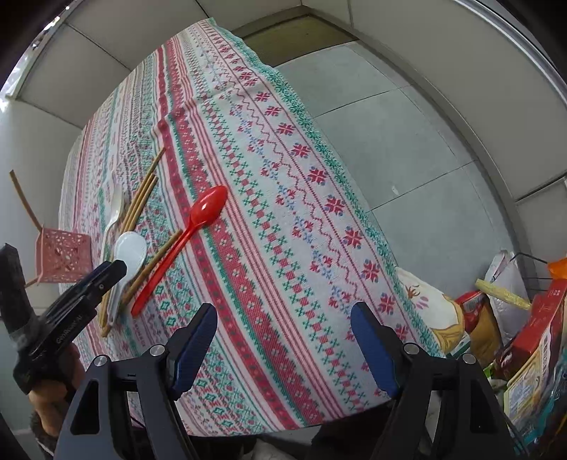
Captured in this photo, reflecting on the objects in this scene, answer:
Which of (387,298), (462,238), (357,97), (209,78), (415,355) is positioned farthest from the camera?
(357,97)

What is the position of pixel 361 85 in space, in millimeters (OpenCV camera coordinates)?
(229, -490, 489)

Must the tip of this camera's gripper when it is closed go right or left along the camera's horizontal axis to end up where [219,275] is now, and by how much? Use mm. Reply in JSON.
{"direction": "left", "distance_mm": 58}

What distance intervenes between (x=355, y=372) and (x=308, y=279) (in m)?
0.087

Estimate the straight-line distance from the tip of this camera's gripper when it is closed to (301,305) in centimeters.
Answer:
4.0

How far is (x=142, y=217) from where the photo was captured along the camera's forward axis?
222mm

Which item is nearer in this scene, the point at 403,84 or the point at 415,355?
the point at 415,355

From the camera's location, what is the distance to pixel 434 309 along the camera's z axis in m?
0.196

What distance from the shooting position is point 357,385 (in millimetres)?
147

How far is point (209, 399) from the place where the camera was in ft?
0.595

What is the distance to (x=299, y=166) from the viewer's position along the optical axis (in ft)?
0.570

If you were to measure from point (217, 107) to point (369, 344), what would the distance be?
0.261m

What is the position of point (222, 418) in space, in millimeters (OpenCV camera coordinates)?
(-67, 182, 175)

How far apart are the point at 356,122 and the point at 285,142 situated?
1.414 ft

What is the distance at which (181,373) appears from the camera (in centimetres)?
6.4

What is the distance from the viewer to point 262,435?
0.168 meters

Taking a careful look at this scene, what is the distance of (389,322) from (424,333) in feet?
0.149

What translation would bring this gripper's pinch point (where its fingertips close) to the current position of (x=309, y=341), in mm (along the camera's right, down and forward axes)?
(18, 37, 32)

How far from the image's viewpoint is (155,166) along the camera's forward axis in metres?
0.223

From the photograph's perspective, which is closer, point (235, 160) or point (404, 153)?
point (235, 160)

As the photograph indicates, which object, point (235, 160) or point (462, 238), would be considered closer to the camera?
point (235, 160)

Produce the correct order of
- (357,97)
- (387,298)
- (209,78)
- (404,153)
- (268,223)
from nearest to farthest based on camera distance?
1. (387,298)
2. (268,223)
3. (209,78)
4. (404,153)
5. (357,97)

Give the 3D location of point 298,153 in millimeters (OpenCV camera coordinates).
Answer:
(12, -83, 176)

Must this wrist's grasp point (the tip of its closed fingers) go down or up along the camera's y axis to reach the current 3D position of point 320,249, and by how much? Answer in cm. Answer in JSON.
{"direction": "up", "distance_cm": 3.6}

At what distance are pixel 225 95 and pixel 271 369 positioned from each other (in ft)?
0.936

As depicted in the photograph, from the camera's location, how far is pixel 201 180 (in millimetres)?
201

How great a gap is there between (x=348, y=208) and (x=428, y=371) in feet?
0.443
